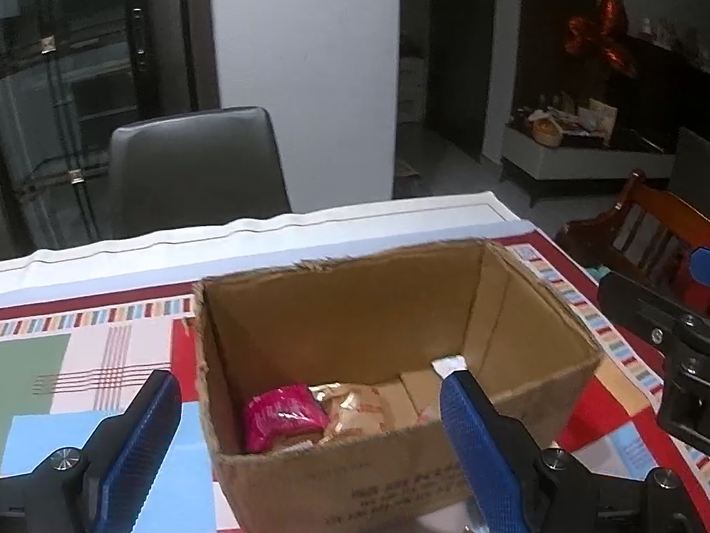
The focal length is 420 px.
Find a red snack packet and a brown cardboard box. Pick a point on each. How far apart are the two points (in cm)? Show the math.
Red snack packet: pixel (279, 413), depth ≈ 31.2 cm
Brown cardboard box: pixel (377, 318), depth ≈ 33.2 cm
Offset across the image ≈ 10.7 cm
Depth offset = 33.2 − 31.2 = 2.0 cm
Total distance = √(offset across the image² + depth offset²) = √(10.7² + 2.0²) = 10.9 cm
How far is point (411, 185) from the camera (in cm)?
192.2
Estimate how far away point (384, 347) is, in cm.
35.3
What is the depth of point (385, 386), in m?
0.371
